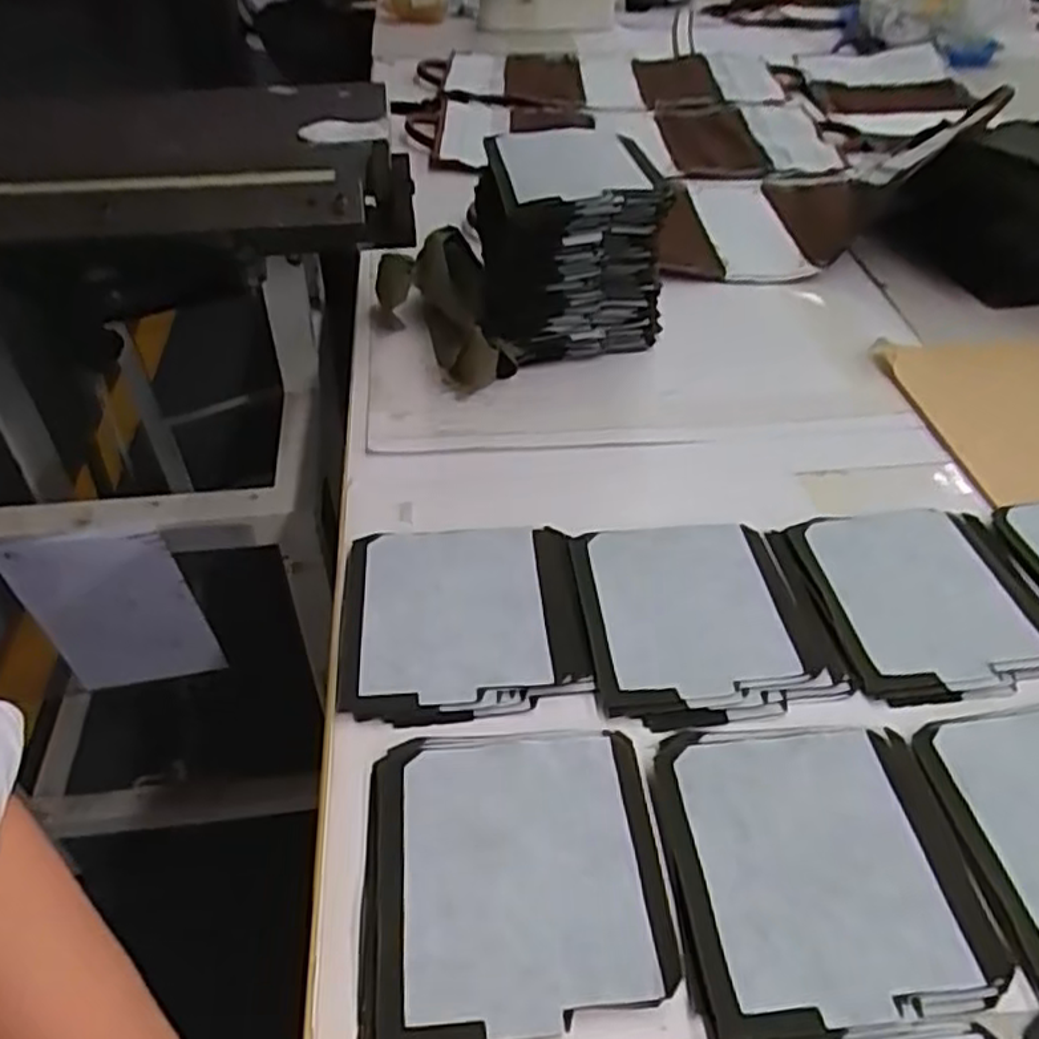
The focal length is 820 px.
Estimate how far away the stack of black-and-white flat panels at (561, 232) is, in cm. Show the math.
Edge pixels: (570, 128), (570, 360)
True size ≈ 20.1 cm
Size in the image = 360 - 128 = 232 px
Depth = focal length * true size / size in the image = 820 * 20.1 / 232 = 71.0 cm
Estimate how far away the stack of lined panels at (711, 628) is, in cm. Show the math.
Edge pixels: (590, 650), (836, 650)
True size ≈ 15.0 cm
Size in the image = 836 - 590 = 246 px
Depth = focal length * true size / size in the image = 820 * 15.0 / 246 = 50.0 cm
